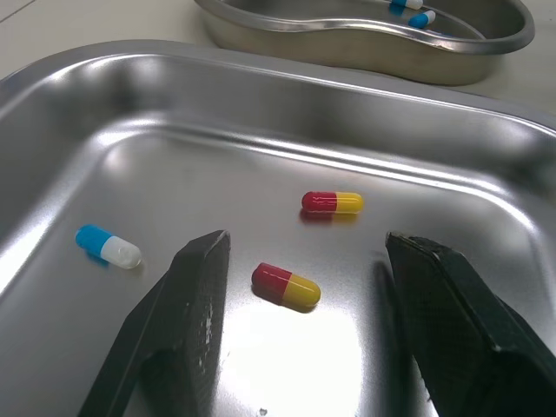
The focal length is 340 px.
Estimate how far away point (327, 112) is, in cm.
12.5
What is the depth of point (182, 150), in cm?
12.7
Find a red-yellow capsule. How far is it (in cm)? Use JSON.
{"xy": [315, 201], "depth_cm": 11.0}
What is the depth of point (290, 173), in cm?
12.5
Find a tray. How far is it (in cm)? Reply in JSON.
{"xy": [165, 143], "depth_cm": 12.8}
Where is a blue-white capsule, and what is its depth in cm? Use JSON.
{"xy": [423, 19], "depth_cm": 19.8}
